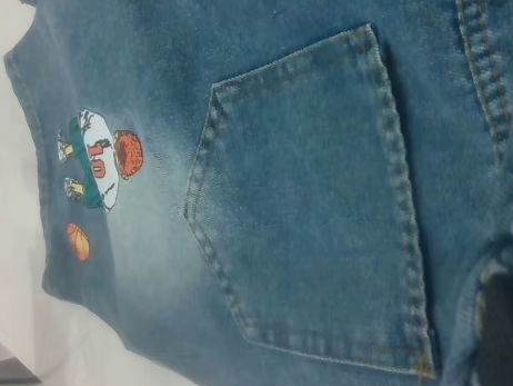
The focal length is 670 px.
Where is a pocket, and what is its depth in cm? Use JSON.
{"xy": [299, 208], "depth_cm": 25.7}
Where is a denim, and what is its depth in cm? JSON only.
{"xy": [371, 75], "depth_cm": 22.1}
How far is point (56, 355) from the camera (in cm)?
53.7
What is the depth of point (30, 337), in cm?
59.0
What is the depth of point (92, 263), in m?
0.453
